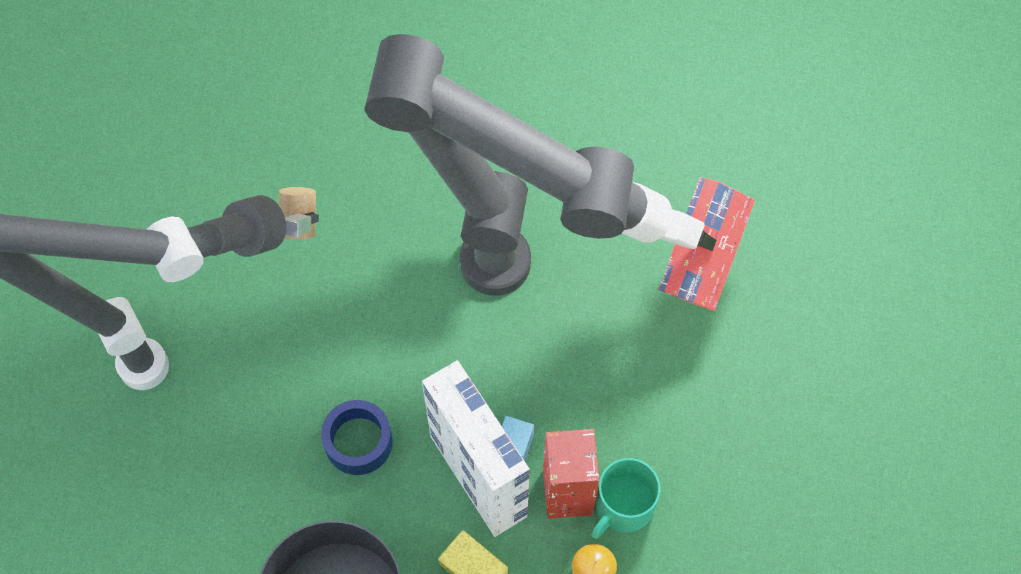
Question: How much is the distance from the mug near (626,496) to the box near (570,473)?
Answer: Somewhere around 0.20 meters.

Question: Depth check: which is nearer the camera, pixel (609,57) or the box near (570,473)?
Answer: the box near (570,473)

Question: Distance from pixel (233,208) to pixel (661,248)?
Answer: About 0.71 meters.

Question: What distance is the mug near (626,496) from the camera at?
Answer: About 2.18 meters from the camera.

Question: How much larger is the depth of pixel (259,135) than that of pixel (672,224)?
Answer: Depth difference is 0.41 meters.

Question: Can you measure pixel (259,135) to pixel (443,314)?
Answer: The distance is about 0.44 meters.

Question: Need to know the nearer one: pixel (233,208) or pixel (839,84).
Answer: It looks like pixel (233,208) is nearer.

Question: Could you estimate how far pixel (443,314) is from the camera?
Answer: The camera is 2.30 meters from pixel (443,314).

